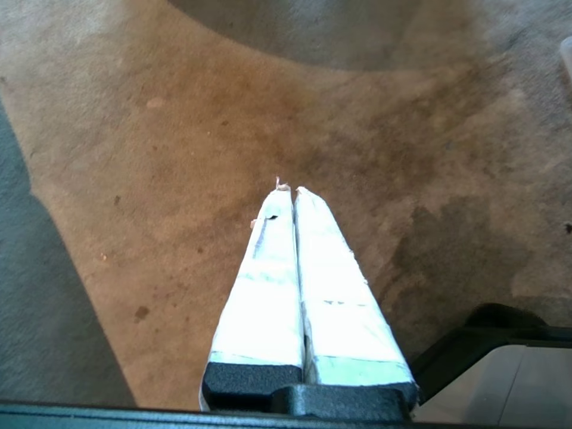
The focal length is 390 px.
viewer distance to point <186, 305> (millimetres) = 621
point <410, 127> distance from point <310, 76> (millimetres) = 185
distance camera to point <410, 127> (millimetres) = 656
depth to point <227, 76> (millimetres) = 645
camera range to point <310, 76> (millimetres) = 653
